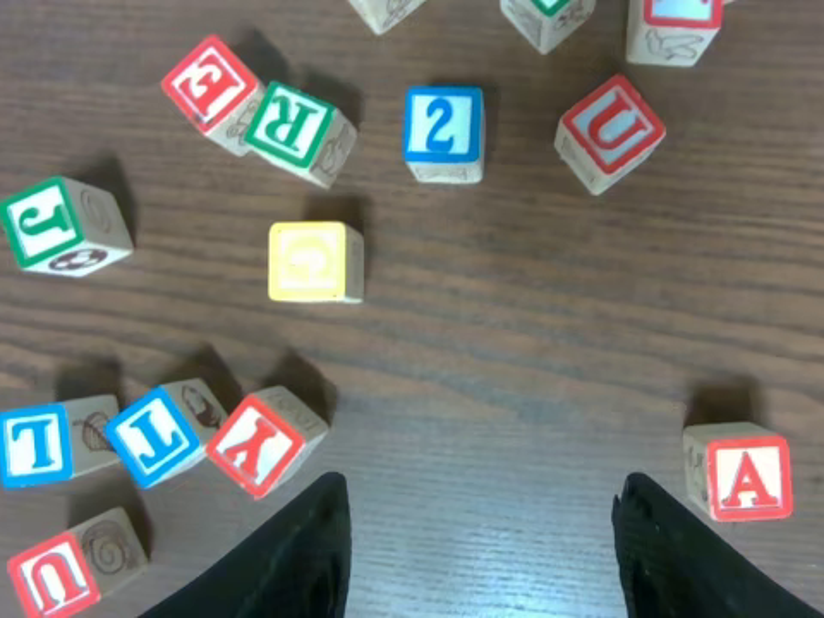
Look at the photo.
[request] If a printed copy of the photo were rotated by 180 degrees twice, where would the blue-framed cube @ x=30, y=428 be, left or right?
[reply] Left
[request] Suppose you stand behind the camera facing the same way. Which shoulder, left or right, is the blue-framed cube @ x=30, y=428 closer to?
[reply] Left
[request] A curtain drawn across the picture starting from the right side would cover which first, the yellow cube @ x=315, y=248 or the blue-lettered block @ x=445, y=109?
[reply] The blue-lettered block
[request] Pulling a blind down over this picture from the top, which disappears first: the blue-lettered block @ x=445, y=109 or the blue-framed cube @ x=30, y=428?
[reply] The blue-lettered block
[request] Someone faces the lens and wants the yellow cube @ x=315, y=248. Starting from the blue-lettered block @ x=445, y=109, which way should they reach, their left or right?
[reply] Right
